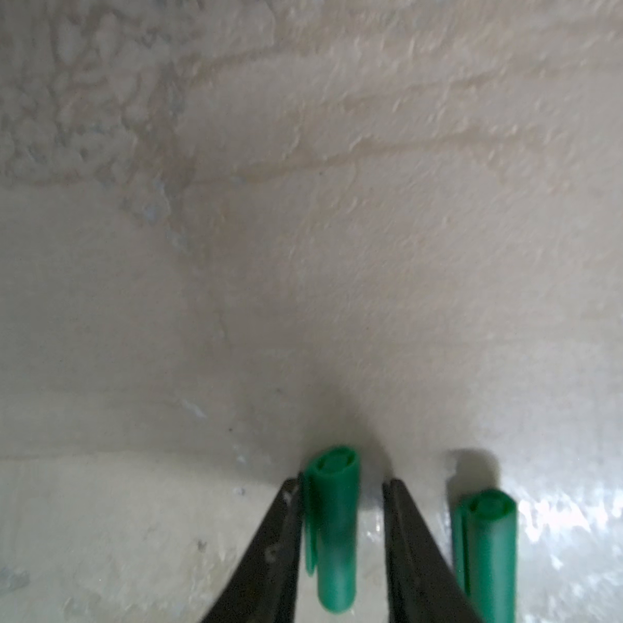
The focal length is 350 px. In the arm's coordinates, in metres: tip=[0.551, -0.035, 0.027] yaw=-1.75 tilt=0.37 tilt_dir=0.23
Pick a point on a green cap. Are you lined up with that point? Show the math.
Green cap: at (333, 528)
Where the gripper would land: (346, 499)
Gap right in the image: about -0.002 m
Gap up in the image: about -0.004 m
Image right, in the arm's axes = (cos(yaw), sin(yaw)) = (cos(-1.75), sin(-1.75)) = (-0.178, -0.984)
Image up, in the arm's axes = (-sin(yaw), cos(yaw)) = (0.984, -0.178)
Move = gap right * image right + gap up * image up = -0.002 * (-0.178, -0.984) + (-0.004) * (0.984, -0.178) = (-0.004, 0.003) m
Target = tip + move = (0.551, -0.035) + (-0.004, 0.003) = (0.547, -0.032) m
Distance to move = sqrt((-0.004)^2 + 0.003^2) = 0.005 m
Lined up (within 0.02 m)? 0.005 < 0.02, so yes
